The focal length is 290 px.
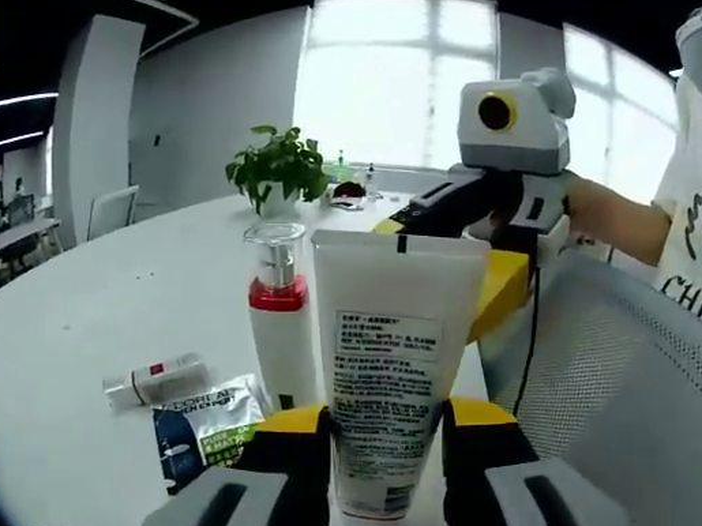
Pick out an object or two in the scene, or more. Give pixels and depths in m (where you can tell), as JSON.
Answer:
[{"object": "flat green-and-blue sachet", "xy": [207, 424], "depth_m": 0.202}, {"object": "small white tube", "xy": [153, 382], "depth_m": 0.212}, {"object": "white pump bottle", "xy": [280, 339], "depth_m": 0.185}, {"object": "white squeeze tube", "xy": [386, 350], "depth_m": 0.084}, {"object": "potted plant", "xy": [282, 168], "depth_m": 0.911}, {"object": "white table", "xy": [62, 350]}]

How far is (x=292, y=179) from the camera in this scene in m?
0.938

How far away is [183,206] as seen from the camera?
9.056 feet

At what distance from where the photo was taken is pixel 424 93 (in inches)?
83.23

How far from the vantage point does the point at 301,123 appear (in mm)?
2387

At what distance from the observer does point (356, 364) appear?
3.43 inches

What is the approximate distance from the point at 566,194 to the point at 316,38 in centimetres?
288.3

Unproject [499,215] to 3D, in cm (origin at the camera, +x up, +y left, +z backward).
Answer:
(3.5, -10.6, -18.7)

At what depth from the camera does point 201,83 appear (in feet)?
7.620

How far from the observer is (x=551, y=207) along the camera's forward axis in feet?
0.414

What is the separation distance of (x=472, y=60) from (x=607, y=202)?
2.593 meters

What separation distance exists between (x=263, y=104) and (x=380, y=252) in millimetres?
2820

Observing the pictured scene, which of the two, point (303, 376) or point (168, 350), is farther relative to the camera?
point (168, 350)

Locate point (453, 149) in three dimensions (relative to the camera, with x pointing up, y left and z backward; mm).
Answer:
(985, -856, -2228)

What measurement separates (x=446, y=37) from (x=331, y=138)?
4.683 ft

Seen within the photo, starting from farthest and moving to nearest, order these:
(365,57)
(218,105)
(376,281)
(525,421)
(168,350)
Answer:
1. (218,105)
2. (365,57)
3. (168,350)
4. (525,421)
5. (376,281)

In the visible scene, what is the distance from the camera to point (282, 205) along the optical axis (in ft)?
3.278

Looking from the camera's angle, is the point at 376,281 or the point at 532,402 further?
the point at 532,402
